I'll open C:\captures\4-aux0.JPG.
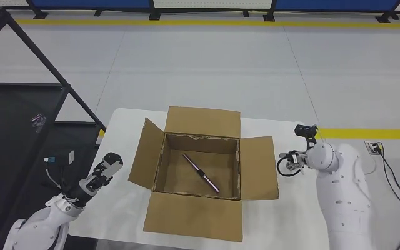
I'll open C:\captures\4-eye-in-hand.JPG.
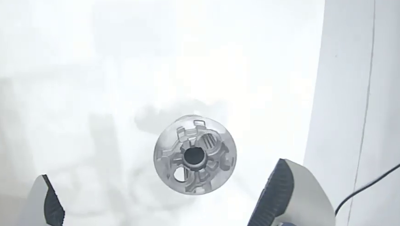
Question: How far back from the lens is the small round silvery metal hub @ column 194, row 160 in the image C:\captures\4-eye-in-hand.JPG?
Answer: 0.150 meters

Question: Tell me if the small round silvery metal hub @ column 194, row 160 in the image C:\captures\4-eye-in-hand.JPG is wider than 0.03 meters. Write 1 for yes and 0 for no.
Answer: 1

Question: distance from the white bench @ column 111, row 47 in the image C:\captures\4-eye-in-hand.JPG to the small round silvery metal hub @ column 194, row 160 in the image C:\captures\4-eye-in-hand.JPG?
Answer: 0.117 meters

